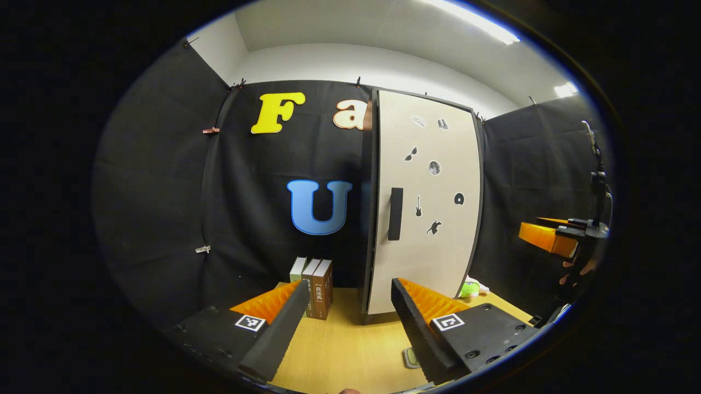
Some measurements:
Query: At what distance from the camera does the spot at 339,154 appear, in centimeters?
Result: The camera is 89.2 cm from the spot at 339,154.
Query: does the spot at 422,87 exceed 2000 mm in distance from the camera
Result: no
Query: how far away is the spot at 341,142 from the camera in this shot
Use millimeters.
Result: Looks like 891 mm.
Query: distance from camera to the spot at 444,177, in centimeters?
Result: Its depth is about 46.7 cm.
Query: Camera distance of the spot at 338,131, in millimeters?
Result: Its depth is about 888 mm.
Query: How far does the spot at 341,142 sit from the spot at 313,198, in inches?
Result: Straight line: 14.5 in.
